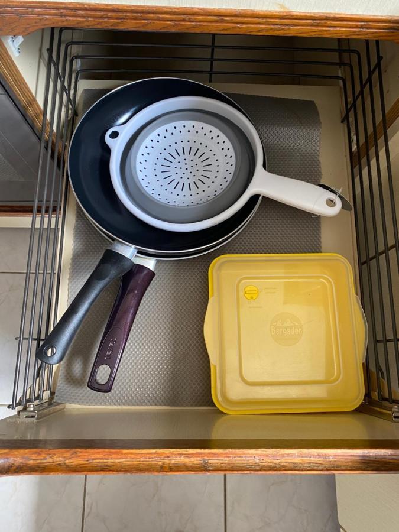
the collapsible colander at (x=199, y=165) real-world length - 337 mm
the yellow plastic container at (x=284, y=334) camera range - 793 mm
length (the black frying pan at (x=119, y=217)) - 438 mm
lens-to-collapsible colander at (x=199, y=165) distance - 814 mm
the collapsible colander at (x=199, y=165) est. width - 189 mm
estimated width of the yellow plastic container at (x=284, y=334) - 235 mm
